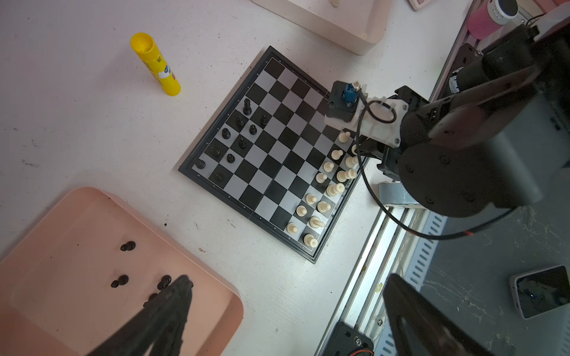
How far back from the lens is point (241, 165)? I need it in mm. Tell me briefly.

312 mm or so.

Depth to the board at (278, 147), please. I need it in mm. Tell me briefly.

Close to 326 mm.

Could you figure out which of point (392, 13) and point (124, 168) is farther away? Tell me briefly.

Point (392, 13) is farther.

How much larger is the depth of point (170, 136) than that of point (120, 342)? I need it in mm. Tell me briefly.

255 mm behind.

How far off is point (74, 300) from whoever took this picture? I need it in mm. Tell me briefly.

Roughly 268 mm from the viewpoint.

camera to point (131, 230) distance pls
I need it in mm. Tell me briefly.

It's about 289 mm away.

